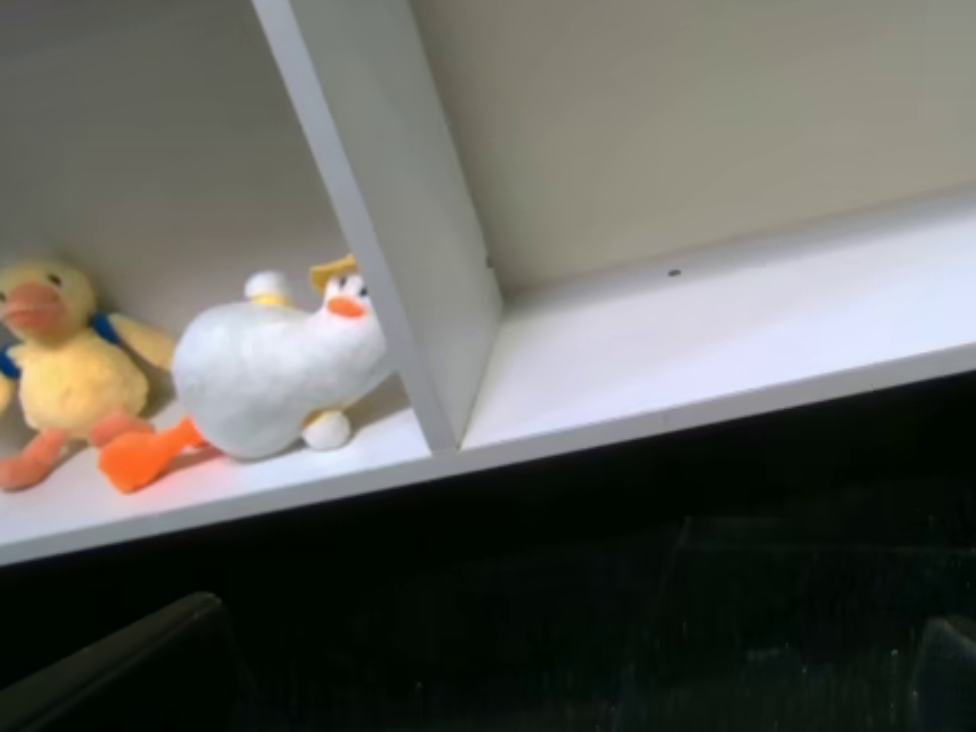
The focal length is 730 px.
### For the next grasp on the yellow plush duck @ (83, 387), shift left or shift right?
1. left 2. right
1.

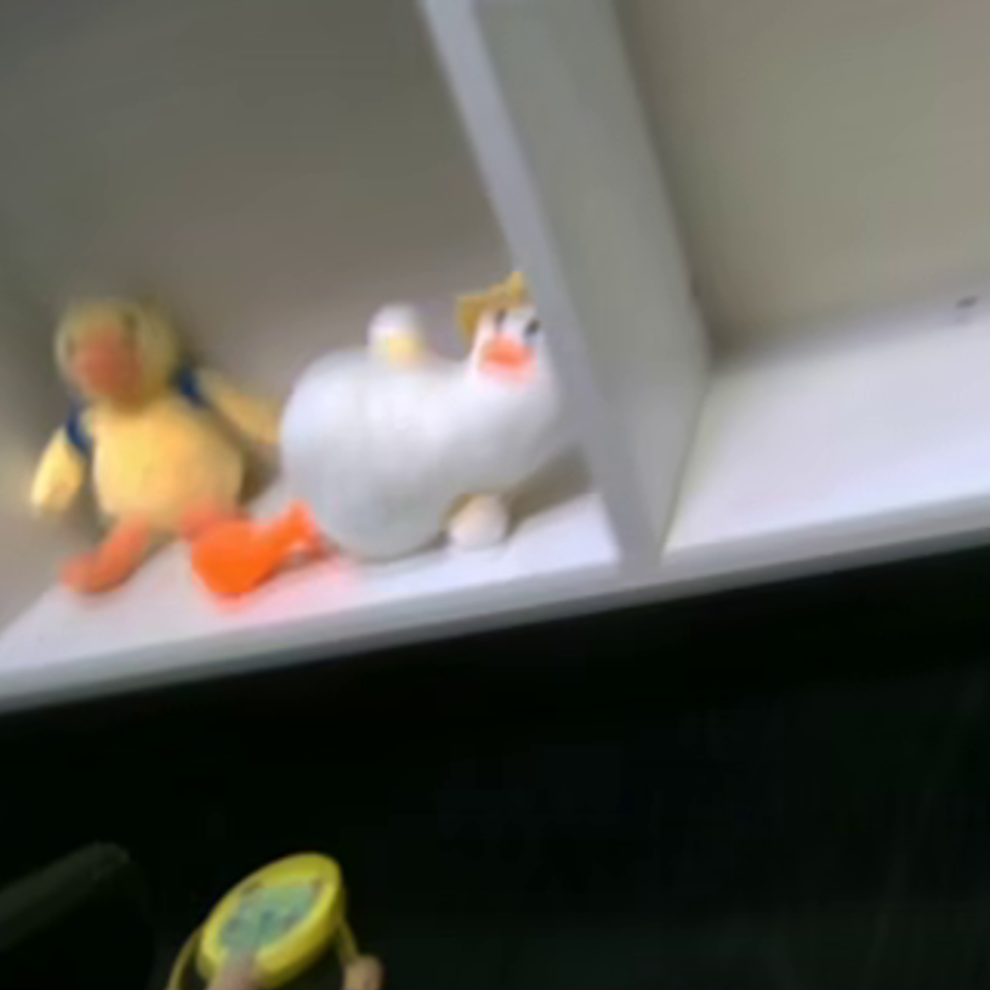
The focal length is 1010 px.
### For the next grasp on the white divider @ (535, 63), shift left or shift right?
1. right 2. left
2.

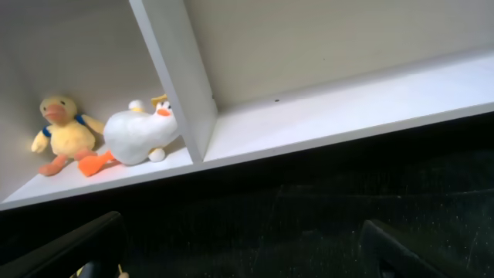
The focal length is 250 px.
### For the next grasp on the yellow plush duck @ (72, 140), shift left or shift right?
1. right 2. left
2.

